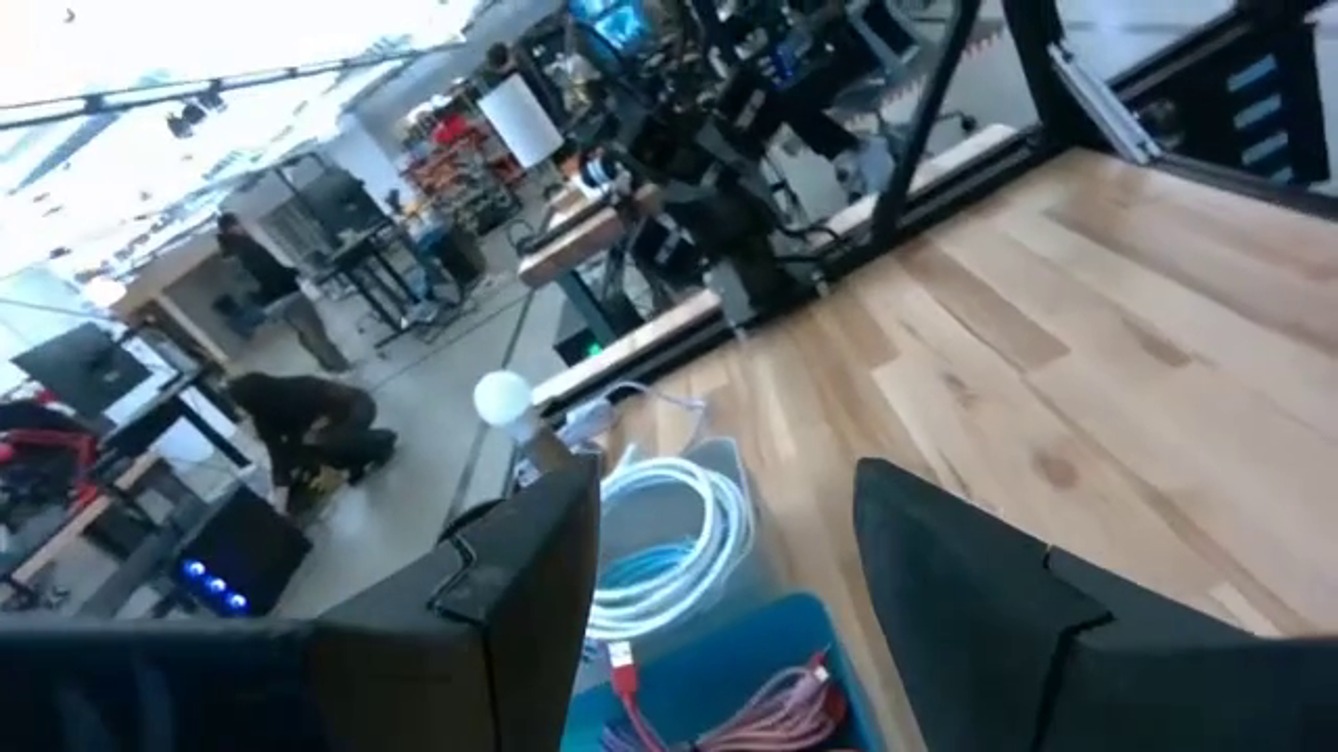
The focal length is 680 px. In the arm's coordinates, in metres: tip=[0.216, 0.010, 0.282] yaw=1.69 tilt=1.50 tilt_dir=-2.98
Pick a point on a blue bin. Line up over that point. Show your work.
Blue bin: pixel (699, 682)
Going straight down, the gripper lands: below the image
Error right in the image ~ -0.144 m
Error up in the image ~ 0.211 m
Image right, in the arm's axes = (cos(yaw), sin(yaw)) = (cos(1.69), sin(1.69)) = (-0.119, 0.993)
Image up, in the arm's axes = (-sin(yaw), cos(yaw)) = (-0.993, -0.119)
Move = error right * image right + error up * image up = -0.144 * (-0.119, 0.993) + 0.211 * (-0.993, -0.119) = (-0.192, -0.168) m
Goal = tip + move = (0.216, 0.010) + (-0.192, -0.168) = (0.024, -0.158) m
Length of the move = sqrt((-0.192)**2 + (-0.168)**2) = 0.255 m
Lined up before moving (within 0.02 m)? 0.255 >= 0.02, so no
